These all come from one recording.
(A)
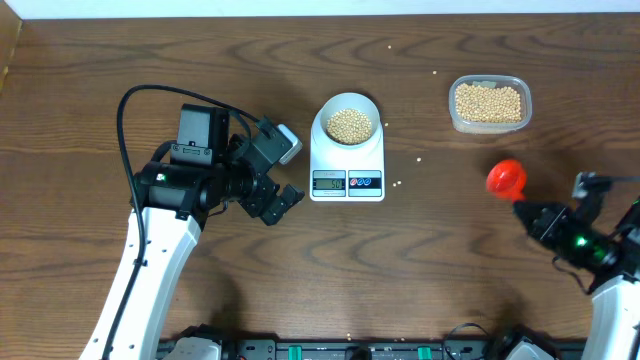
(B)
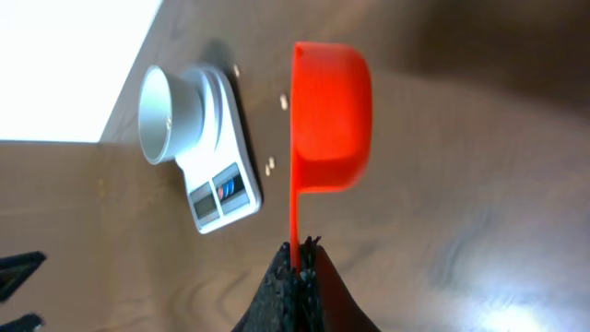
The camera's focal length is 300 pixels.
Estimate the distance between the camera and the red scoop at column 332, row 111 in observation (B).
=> 9.9 cm
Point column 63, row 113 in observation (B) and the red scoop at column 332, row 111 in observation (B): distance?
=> 101.9 cm
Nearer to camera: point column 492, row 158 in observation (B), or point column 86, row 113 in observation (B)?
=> Point column 492, row 158 in observation (B)
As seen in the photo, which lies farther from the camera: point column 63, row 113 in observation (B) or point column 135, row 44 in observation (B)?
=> Point column 63, row 113 in observation (B)
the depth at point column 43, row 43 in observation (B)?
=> 61.3 cm
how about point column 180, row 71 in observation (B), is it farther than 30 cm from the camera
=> Yep
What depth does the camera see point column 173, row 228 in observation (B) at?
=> 54.7 cm
